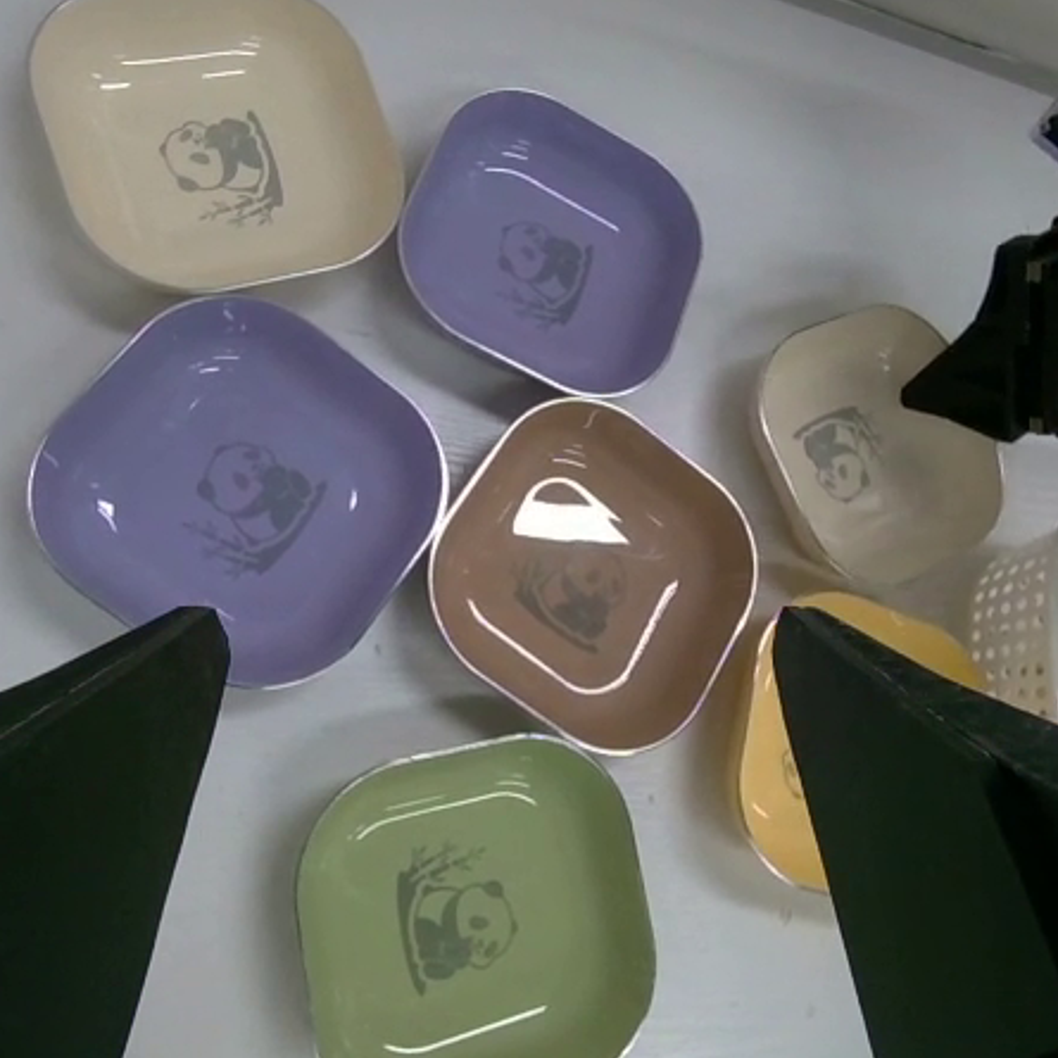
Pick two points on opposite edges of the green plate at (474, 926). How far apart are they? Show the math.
True span ≈ 14.3 cm
Edges: (302, 944), (644, 896)
Apparent span = √((644 − 302)² + (944 − 896)²) = 345 px
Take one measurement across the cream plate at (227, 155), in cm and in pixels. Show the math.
True span ≈ 14.2 cm
Edges: (55, 160), (374, 96)
Apparent span = √((374 − 55)² + (160 − 96)²) = 325 px
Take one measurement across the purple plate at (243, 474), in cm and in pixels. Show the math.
True span ≈ 14.2 cm
Edges: (93, 383), (386, 595)
Apparent span = √((386 − 93)² + (595 − 383)²) = 362 px
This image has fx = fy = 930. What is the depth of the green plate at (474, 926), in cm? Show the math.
Depth = focal length × true span / apparent span = 930 × 14.3 / 345 = 38.5 cm
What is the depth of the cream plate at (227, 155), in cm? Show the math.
Depth = focal length × true span / apparent span = 930 × 14.2 / 325 = 40.6 cm
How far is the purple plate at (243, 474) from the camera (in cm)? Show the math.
Depth = focal length × true span / apparent span = 930 × 14.2 / 362 = 36.5 cm
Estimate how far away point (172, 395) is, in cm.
39.2
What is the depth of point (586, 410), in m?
0.434
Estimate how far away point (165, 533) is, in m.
0.386
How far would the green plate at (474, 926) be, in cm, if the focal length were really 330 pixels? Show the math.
Depth = focal length × true span / apparent span = 330 × 14.3 / 345 = 13.7 cm
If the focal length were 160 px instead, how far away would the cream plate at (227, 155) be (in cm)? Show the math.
Depth = focal length × true span / apparent span = 160 × 14.2 / 325 = 7.0 cm
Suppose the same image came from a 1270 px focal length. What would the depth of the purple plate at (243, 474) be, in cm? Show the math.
Depth = focal length × true span / apparent span = 1270 × 14.2 / 362 = 49.8 cm
